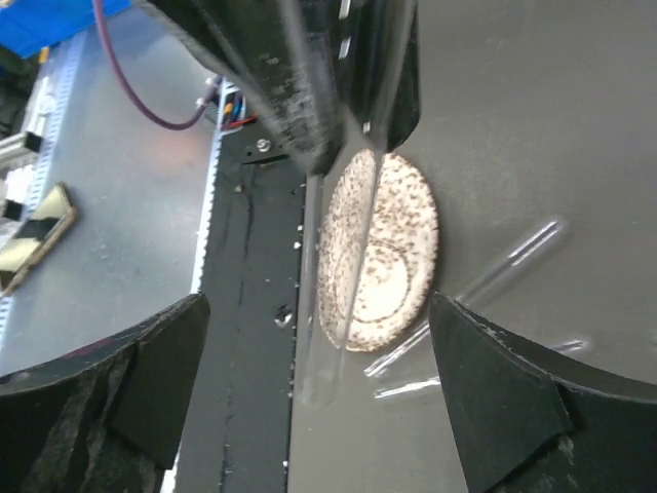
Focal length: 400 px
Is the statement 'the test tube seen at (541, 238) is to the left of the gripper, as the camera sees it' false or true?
False
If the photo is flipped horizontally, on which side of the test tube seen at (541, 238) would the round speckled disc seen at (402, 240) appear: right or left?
Right
